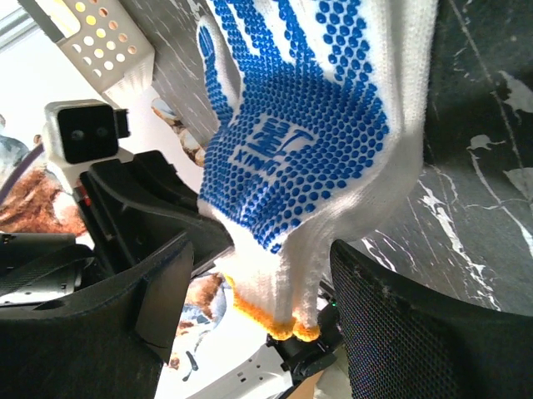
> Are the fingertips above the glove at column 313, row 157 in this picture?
No.
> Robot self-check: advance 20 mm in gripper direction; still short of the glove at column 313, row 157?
No
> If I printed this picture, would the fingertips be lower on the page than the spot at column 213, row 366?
No.
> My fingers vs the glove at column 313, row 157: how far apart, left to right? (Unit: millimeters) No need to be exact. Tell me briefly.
I'd say 20 mm right.
